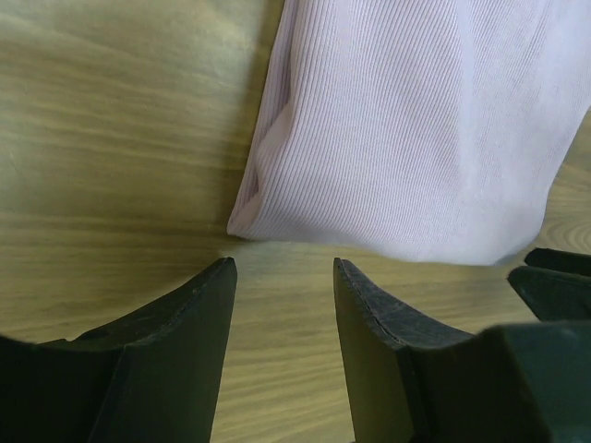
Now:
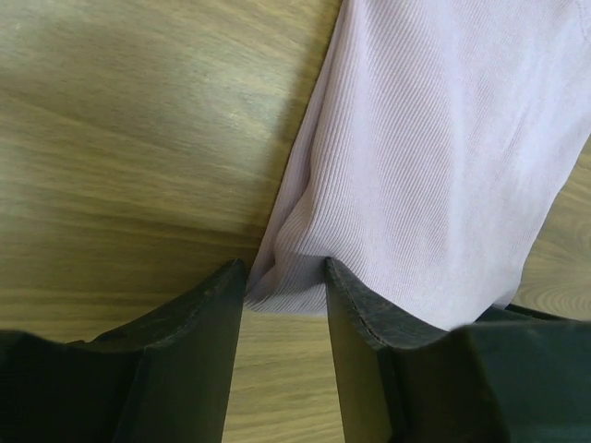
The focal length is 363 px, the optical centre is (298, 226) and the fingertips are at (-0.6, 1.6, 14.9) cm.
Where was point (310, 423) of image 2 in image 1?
[321, 361]
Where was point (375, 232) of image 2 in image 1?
[370, 149]
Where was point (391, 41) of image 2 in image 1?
out of view
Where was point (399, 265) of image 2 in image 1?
[402, 184]
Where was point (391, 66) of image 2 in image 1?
out of view
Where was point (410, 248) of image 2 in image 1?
[415, 166]
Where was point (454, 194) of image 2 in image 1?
[465, 102]
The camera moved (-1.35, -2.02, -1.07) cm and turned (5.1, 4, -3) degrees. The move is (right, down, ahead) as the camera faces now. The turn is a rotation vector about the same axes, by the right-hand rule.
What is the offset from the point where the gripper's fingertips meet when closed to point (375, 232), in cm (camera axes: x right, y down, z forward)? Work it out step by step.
Match in image 1: (370, 149)
Lens distortion: small
With the camera's turn undone = (370, 149) rotated by (-5.1, -4, 3) degrees = (346, 186)
Shift in y = 186 - 232 = -46 px
Pixels from centre = 186 - 226 = -40 px
Depth = (focal length * move down - pixels from centre * move ahead) / shift = (363 * (-2.02) - (-40) * (-1.07)) / (-46) = (-733.26 - 42.8) / (-46) = -776.06 / (-46) = 16.9 cm
Right of the camera = (x - centre x) * depth / focal length = (375 - 298) * 16.9 / 363 = 3.6 cm
Down from the camera = (y - centre y) * depth / focal length = (232 - 226) * 16.9 / 363 = 0.3 cm
Offset = (right, down, depth) - fingertips = (3.6, 0.3, 16.9) - (-0.6, 1.6, 14.9) = (4.2, -1.3, 2.0) cm
Between the fingers? no
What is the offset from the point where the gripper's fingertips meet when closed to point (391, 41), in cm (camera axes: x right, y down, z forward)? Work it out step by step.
Match in image 1: out of view, so can't triangulate
Depth by eye ≈ 13.9 cm
Right of the camera = (x - centre x) * depth / focal length = (391 - 298) * 13.9 / 363 = 3.6 cm
Down from the camera = (y - centre y) * depth / focal length = (41 - 226) * 13.9 / 363 = -7.1 cm
Offset = (right, down, depth) - fingertips = (3.6, -7.1, 13.9) - (-0.6, 1.6, 14.9) = (4.2, -8.7, -1.0) cm
Between the fingers? no
